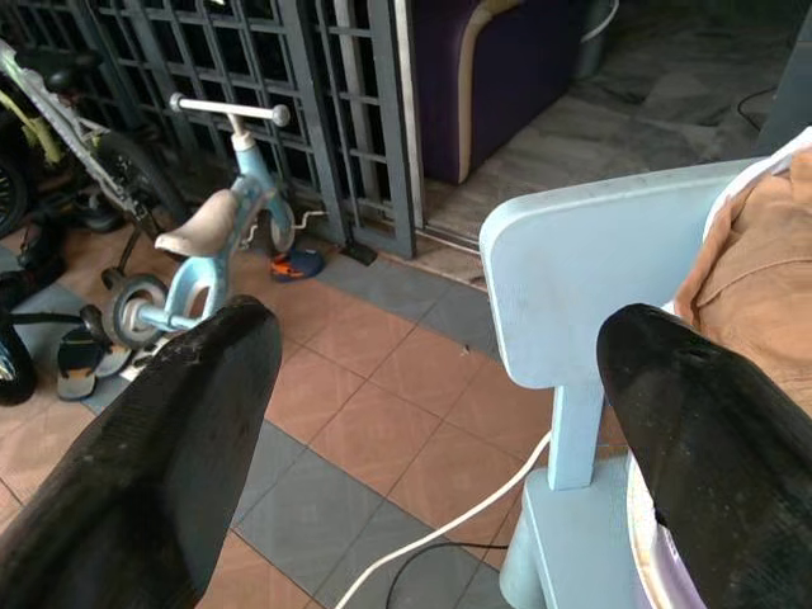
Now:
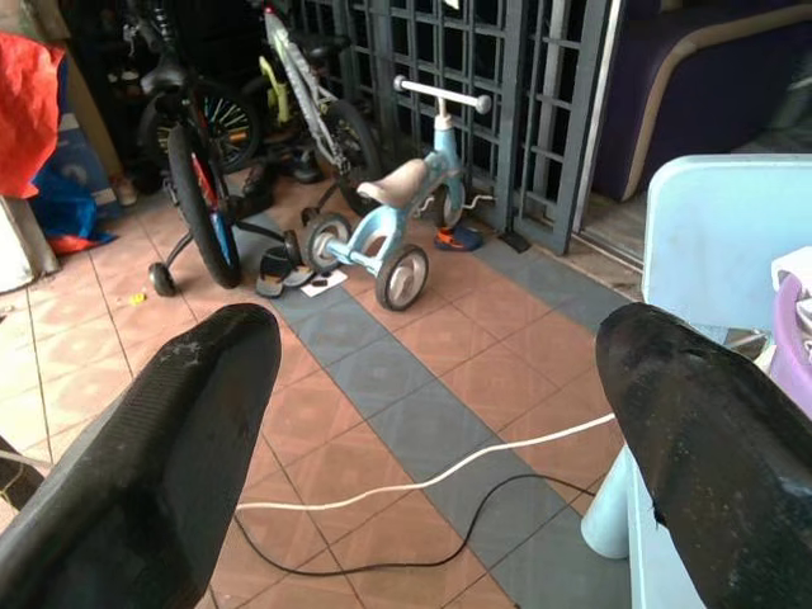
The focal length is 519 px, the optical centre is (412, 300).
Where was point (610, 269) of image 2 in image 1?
[464, 263]
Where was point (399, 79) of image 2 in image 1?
[175, 97]
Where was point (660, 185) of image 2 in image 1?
[492, 244]
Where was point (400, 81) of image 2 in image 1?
[177, 101]
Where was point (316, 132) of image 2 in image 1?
[95, 173]
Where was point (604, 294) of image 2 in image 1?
[463, 294]
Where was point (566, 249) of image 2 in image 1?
[414, 251]
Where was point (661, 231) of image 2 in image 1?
[508, 297]
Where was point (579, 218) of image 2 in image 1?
[419, 214]
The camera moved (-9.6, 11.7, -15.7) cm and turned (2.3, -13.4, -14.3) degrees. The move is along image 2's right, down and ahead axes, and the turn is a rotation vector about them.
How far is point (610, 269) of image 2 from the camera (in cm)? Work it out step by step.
In image 1: (464, 263)
Lens distortion: small
Corrected for the turn = (464, 263) rotated by (-2.3, 13.4, 14.3) degrees = (596, 313)
Shift in y = 313 - 269 = 44 px
Pixels from centre = 313 - 300 = 13 px
Depth = (focal length · move down - pixels from centre · move ahead) / shift = (519 · 11.7 - 13 · (-15.7)) / 44 = (6072.3 - (-204.1)) / 44 = 6276.4 / 44 = 142.6 cm
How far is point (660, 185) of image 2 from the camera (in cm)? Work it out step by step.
In image 1: (492, 244)
Lens distortion: small
Corrected for the turn = (492, 244) rotated by (-2.3, 13.4, 14.3) degrees = (632, 300)
Shift in y = 300 - 185 = 115 px
Pixels from centre = 300 - 300 = 0 px
Depth = (focal length · move down - pixels from centre · move ahead) / shift = (519 · 11.7 - 0 · (-15.7)) / 115 = (6072.3 - 0) / 115 = 6072.3 / 115 = 52.8 cm
